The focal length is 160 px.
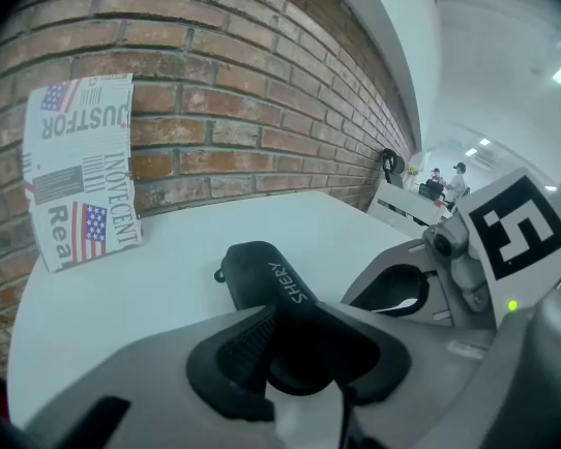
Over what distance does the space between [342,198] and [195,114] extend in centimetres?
76.5

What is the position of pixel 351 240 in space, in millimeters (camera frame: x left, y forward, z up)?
(-157, 325, -35)

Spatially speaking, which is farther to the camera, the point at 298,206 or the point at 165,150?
the point at 298,206

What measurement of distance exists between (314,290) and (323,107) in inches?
20.76

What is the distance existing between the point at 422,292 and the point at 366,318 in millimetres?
73

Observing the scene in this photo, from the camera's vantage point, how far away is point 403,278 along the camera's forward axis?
0.393ft

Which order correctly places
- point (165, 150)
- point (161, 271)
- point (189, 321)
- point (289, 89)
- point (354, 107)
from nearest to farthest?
point (189, 321) → point (161, 271) → point (165, 150) → point (289, 89) → point (354, 107)

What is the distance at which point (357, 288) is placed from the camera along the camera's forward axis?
13.8 cm

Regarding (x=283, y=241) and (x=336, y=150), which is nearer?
(x=283, y=241)

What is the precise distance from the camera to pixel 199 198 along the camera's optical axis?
328mm

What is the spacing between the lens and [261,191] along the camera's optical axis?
1.443ft

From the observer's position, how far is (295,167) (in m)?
0.48

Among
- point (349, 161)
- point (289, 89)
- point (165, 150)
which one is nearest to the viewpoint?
point (165, 150)

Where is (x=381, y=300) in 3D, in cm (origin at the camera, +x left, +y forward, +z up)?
(-9.9, 12.7, -7.5)

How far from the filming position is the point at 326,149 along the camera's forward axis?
539 mm

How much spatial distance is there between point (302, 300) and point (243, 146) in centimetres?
34.7

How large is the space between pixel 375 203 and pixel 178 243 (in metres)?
0.91

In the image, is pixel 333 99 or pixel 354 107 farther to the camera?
pixel 354 107

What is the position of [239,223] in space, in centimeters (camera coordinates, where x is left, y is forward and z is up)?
(8.1, 30.4, 0.1)

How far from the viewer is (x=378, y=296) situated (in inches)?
5.04

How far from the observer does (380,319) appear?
6.2 centimetres

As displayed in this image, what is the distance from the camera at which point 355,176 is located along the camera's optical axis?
813 mm

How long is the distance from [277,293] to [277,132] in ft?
1.29
